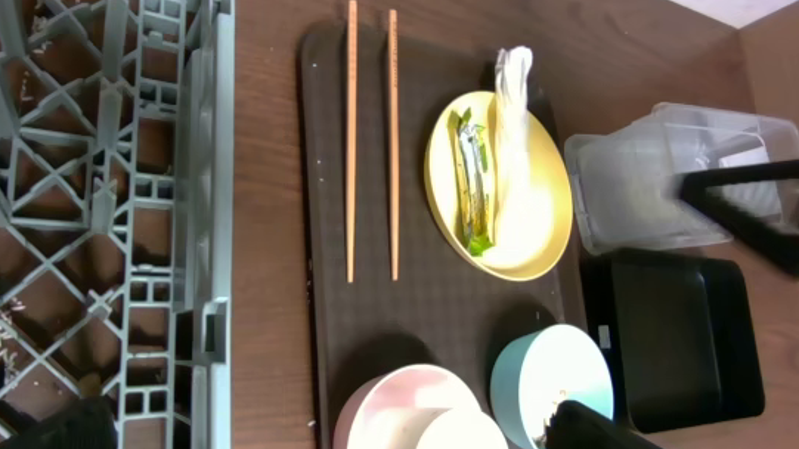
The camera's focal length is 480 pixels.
Horizontal move in the image needed to bring the bowl near column 551, row 369 to the thin stick near column 353, row 11: left.
Since the grey rack near column 179, row 24 won't move, the bowl near column 551, row 369 must go to the left in the image to meet it.
the on-screen vertical direction for getting the thin stick near column 353, row 11 to the bowl near column 551, row 369 is down
